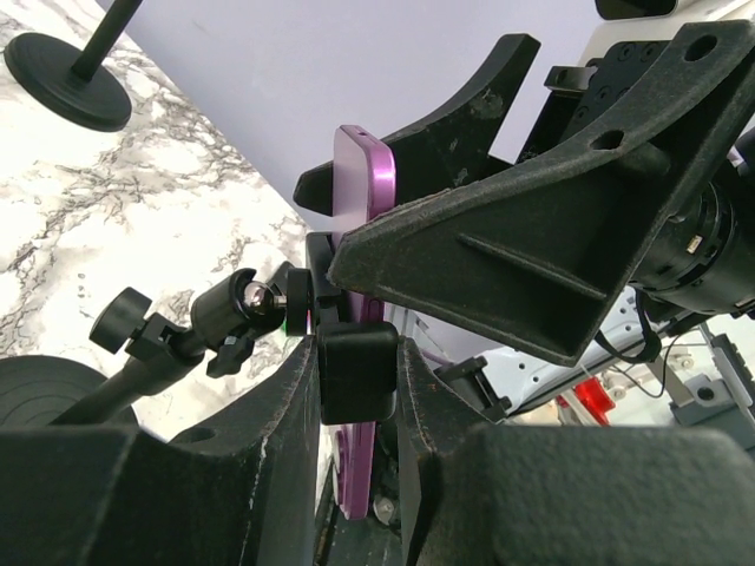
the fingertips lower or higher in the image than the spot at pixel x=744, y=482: Higher.
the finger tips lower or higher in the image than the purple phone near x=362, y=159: Lower.
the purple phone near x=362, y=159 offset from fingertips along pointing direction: 3.1cm.
